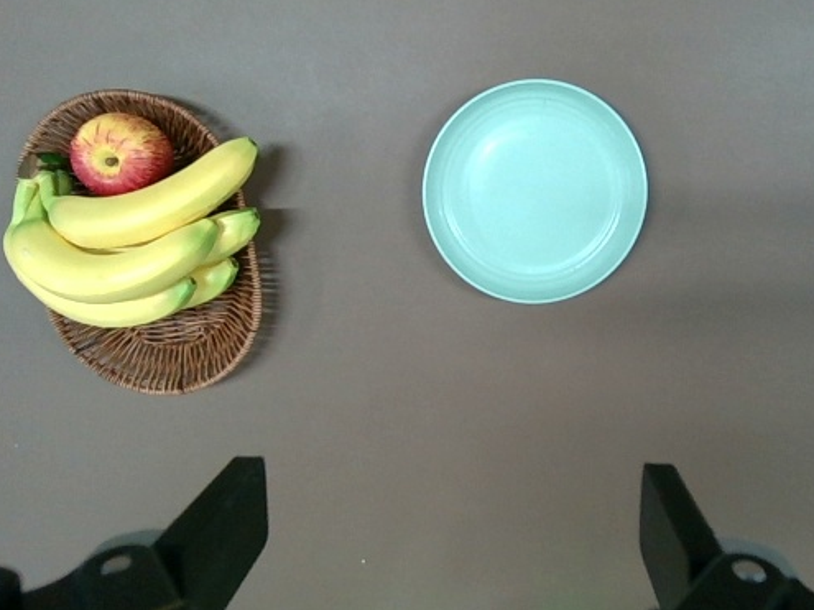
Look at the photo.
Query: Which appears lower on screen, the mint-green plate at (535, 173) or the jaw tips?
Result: the jaw tips
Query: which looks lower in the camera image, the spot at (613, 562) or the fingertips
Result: the spot at (613, 562)
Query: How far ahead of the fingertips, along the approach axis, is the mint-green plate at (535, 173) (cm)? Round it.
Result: 43 centimeters
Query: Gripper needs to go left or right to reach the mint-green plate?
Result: right
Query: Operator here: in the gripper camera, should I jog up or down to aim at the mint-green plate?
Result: up
